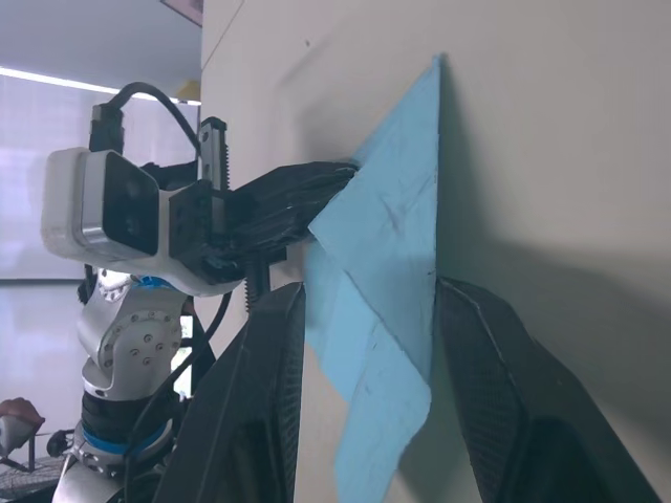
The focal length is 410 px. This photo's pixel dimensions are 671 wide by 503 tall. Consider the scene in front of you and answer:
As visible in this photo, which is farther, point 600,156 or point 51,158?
point 51,158

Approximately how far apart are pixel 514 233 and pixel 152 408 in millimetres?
282

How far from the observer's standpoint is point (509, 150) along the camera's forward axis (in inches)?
4.07

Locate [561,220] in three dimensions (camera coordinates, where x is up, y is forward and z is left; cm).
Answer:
(0.6, 9.2, -5.1)

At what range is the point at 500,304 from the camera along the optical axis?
76 millimetres

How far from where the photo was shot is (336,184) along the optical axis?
0.542 ft

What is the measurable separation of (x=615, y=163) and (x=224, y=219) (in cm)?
15.3

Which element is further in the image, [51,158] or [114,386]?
[114,386]

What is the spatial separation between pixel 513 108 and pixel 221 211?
13.3 centimetres

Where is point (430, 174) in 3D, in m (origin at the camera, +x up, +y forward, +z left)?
(0.021, 0.115, -0.026)

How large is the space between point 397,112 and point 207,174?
115 mm

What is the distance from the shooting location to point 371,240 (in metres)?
0.126

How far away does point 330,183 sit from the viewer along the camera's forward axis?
166mm

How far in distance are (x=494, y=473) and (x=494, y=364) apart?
18mm

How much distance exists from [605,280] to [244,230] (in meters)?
0.144

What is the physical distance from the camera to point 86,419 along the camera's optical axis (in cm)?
29.1

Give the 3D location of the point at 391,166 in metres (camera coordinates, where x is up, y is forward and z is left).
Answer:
(0.026, 0.129, -0.017)

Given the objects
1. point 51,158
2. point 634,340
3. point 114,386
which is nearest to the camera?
point 634,340

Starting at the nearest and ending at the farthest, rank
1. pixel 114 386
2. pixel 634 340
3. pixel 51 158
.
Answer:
pixel 634 340
pixel 51 158
pixel 114 386

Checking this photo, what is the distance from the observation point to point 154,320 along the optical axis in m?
0.279

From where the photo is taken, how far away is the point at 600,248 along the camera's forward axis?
0.277 feet

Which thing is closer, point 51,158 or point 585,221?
point 585,221

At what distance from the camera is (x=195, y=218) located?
0.613 feet
